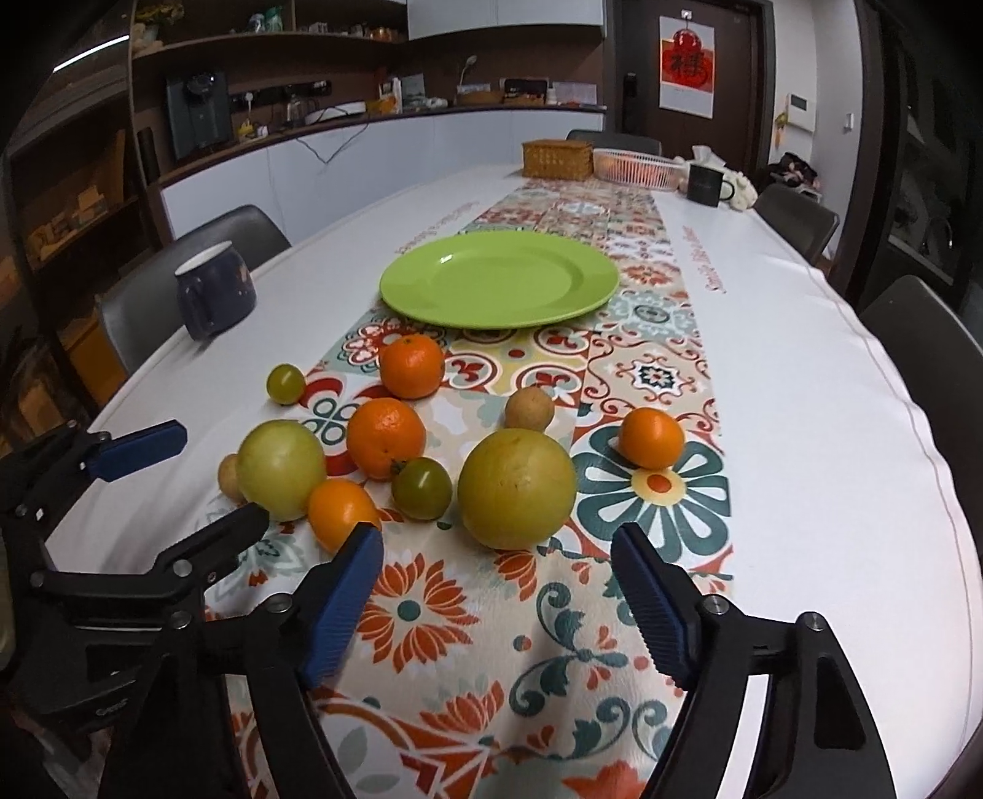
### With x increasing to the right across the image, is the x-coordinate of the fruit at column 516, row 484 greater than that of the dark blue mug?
Yes

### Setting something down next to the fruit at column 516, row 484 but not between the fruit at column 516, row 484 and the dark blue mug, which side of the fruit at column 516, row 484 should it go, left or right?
Right

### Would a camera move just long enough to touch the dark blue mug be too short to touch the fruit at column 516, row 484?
No

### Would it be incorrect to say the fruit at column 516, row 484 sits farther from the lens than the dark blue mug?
Yes

